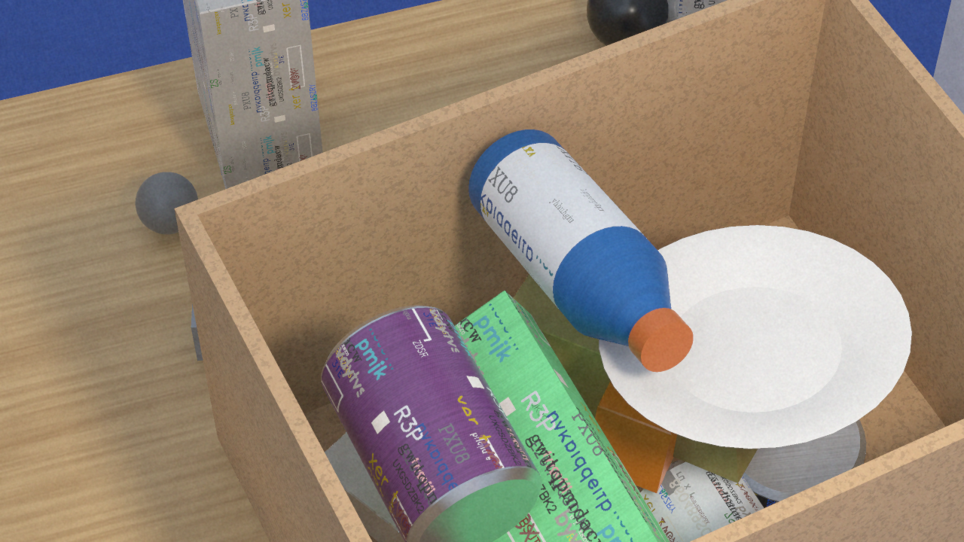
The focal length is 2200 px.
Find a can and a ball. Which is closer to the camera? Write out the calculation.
Can: pixel (429, 428), depth ≈ 106.5 cm
Ball: pixel (163, 201), depth ≈ 137.7 cm
Comparison: 106.5 < 137.7
Closer to the camera: can
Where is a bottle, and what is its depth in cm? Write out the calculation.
Position in the image: (579, 247)
Edges: (543, 291), (626, 216)
Apparent span = √((626 − 543)² + (291 − 216)²) = 112 px
True span ≈ 5.8 cm
Depth = focal length × true span ÷ apparent span = 2200 × 5.8 ÷ 112 = 113.9 cm
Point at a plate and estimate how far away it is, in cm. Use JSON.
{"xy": [770, 339], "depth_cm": 115.4}
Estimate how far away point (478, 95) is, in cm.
118.3
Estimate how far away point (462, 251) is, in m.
1.27
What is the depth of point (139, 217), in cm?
139.0
